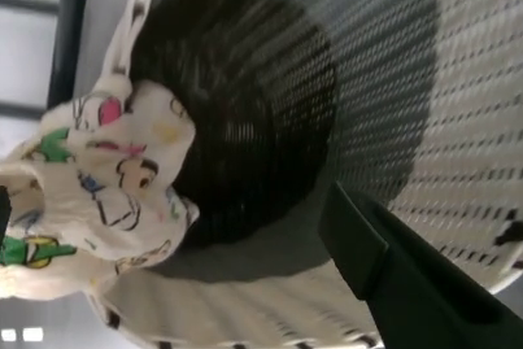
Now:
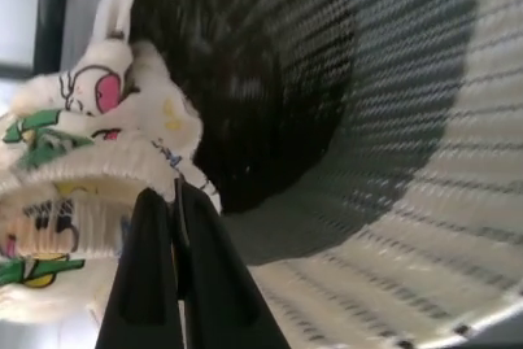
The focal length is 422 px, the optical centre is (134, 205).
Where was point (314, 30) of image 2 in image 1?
[301, 81]
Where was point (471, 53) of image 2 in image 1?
[434, 99]
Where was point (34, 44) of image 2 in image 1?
[48, 89]
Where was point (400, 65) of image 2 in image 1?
[375, 110]
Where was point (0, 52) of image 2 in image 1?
[18, 95]
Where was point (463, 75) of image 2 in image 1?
[428, 118]
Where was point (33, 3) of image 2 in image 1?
[49, 53]
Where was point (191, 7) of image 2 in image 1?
[190, 59]
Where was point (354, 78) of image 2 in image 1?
[337, 123]
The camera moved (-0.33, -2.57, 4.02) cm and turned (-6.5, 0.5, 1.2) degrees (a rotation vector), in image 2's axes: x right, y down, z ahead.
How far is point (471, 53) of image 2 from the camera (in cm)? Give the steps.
In image 1: (434, 99)
Lens distortion: too large to triangulate
Depth by eye: about 37.2 cm
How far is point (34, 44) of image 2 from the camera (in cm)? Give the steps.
In image 1: (48, 89)
Lens distortion: small
Corrected for the turn = (48, 89) rotated by (6.5, -0.5, -1.2) degrees = (38, 37)
Disparity in y = 37 - 44 = -7 px, too small to triangulate
Depth by eye: about 58.4 cm
